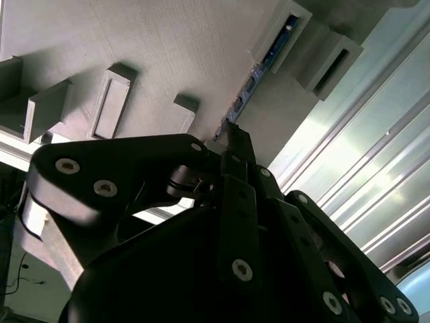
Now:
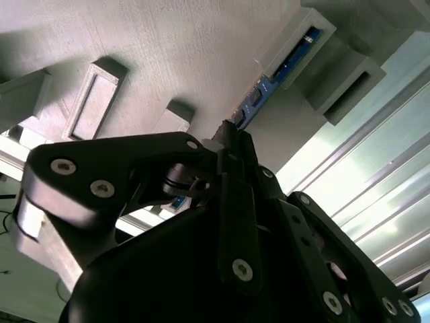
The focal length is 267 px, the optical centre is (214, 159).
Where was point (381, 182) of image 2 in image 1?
[380, 152]
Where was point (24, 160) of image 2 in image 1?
hidden
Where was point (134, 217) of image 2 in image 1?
[154, 207]
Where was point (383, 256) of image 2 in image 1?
[392, 227]
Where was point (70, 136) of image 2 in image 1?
[93, 136]
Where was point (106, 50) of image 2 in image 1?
[117, 57]
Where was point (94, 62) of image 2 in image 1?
[108, 69]
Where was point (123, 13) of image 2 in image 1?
[129, 23]
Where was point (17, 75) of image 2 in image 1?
[45, 88]
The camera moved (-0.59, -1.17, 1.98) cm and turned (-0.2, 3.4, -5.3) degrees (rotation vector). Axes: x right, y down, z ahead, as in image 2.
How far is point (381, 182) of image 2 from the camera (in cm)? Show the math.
Match in image 1: (380, 152)
Lens distortion: small
Without the rotation = (380, 152) rotated by (0.2, -3.4, 5.3) degrees = (359, 165)
Parallax in x = 359 - 381 = -22 px
Pixels from centre = 359 - 214 = 145 px
Depth = (focal length * move right - pixels from centre * move ahead) / parallax = (267 * (-0.59) - 145 * 1.98) / (-22) = (-157.53 - 287.1) / (-22) = -444.63 / (-22) = 20.2 cm
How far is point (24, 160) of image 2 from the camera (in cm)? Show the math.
Match in image 1: hidden, so can't triangulate
Estimated depth ≈ 20.5 cm
